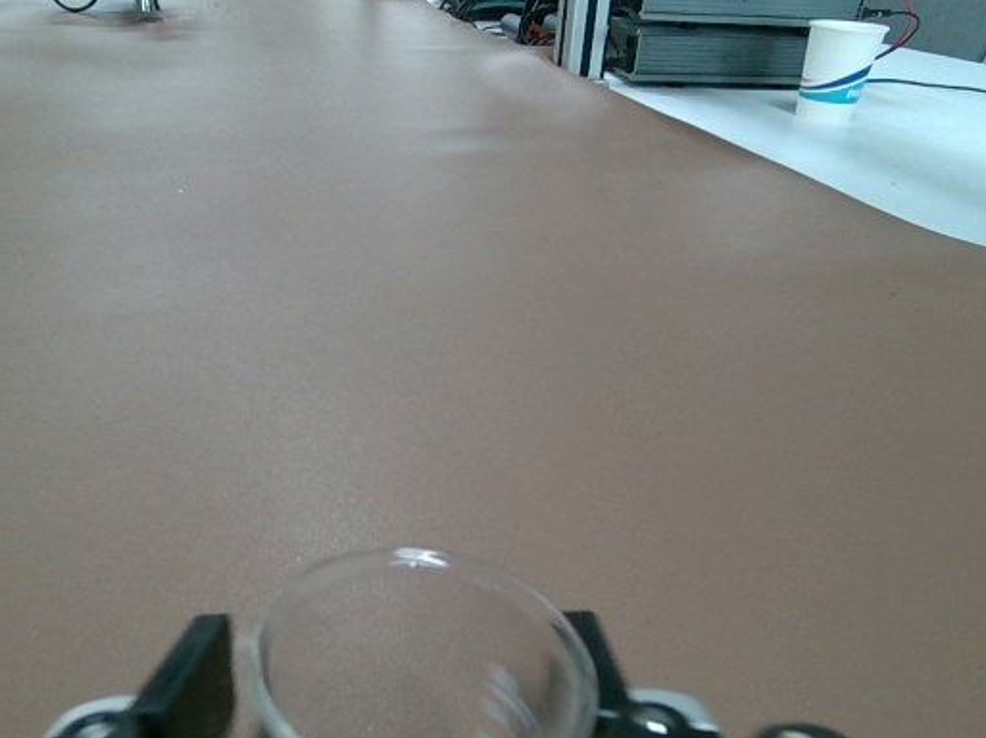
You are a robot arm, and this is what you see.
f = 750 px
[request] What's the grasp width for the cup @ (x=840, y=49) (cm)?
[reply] 5.7 cm.
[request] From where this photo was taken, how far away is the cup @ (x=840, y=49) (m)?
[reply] 0.687 m.
